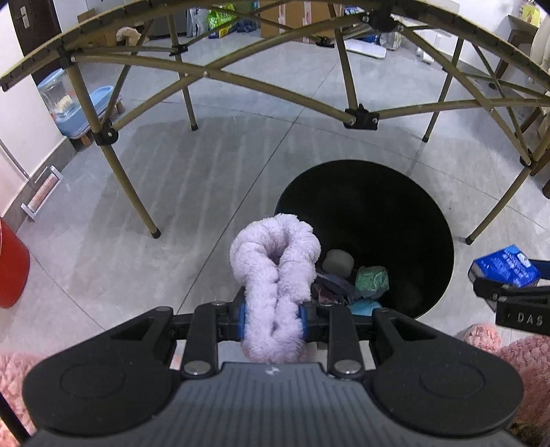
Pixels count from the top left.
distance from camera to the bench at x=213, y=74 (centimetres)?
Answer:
25.6 cm
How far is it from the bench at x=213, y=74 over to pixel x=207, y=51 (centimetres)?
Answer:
145.8 cm
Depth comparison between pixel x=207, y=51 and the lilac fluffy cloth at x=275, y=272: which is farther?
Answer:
Pixel x=207, y=51
